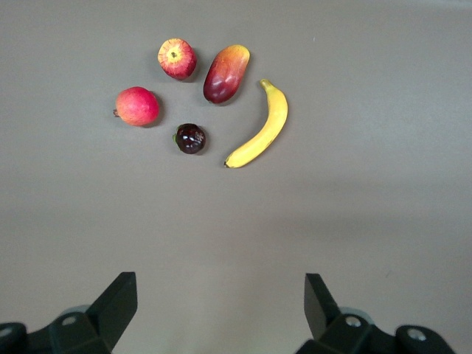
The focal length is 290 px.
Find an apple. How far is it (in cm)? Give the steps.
Location: (177, 59)
Edge pixels: (164, 71), (189, 46)
Span in pixels = sqrt((189 - 164)^2 + (71 - 46)^2) = 35 px
True span: about 6.6 cm
Distance = focal length * true span / span in pixels = 290 * 6.6 / 35 = 54.7 cm
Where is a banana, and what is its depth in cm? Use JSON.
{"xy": [271, 129], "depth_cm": 56.0}
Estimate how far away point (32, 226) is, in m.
0.64
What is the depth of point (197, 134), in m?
0.56
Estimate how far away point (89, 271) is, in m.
0.65
